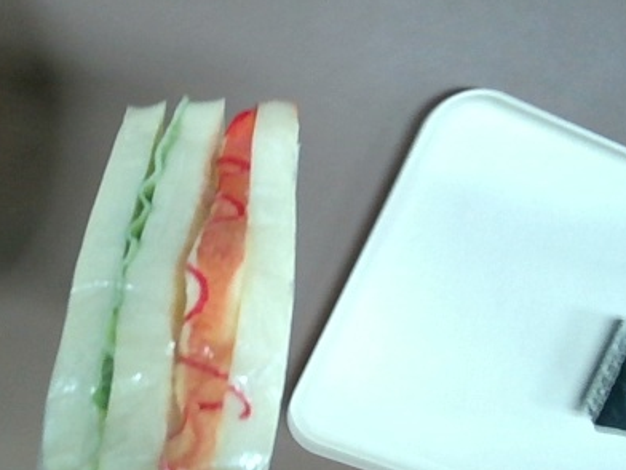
the spot at (x=99, y=429) camera range: 0.12 m
the spot at (x=229, y=45) z distance from camera: 0.36 m
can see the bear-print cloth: no
